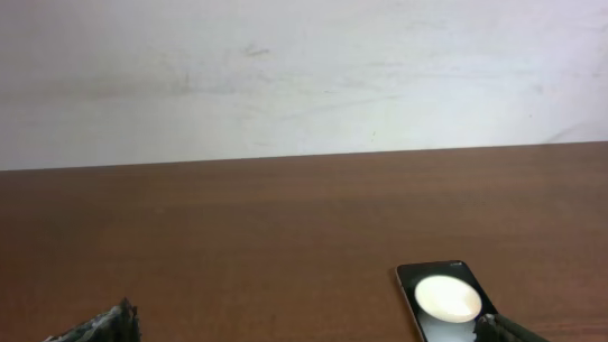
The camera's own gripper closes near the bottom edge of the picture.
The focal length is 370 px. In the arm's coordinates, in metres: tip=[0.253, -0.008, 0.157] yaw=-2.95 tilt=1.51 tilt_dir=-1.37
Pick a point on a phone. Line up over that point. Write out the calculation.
Phone: pixel (445, 297)
Where the gripper would land: below the picture
Offset right in the picture ≈ 0.110 m
Offset up in the picture ≈ 0.175 m
Picture right, in the arm's axes = (cos(yaw), sin(yaw)) = (cos(-2.95), sin(-2.95)) = (-0.982, -0.190)
Picture up, in the arm's axes = (-sin(yaw), cos(yaw)) = (0.190, -0.982)
Move = offset right * picture right + offset up * picture up = 0.110 * (-0.982, -0.190) + 0.175 * (0.190, -0.982) = (-0.075, -0.193) m
New position = tip + move = (0.253, -0.008) + (-0.075, -0.193) = (0.178, -0.201) m
Length of the move = sqrt((-0.075)^2 + (-0.193)^2) = 0.207 m
Lined up before moving (within 0.02 m)? 0.207 >= 0.02, so no
